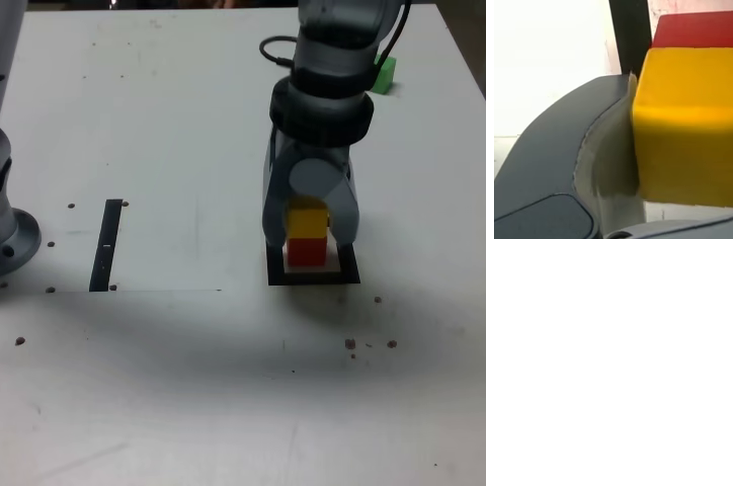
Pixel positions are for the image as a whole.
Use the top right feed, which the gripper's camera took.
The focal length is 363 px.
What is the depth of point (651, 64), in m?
0.12
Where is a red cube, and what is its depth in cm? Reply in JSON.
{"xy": [702, 29], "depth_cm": 14.8}
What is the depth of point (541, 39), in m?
0.19
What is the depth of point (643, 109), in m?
0.10
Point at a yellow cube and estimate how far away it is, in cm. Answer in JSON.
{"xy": [704, 121], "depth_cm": 9.9}
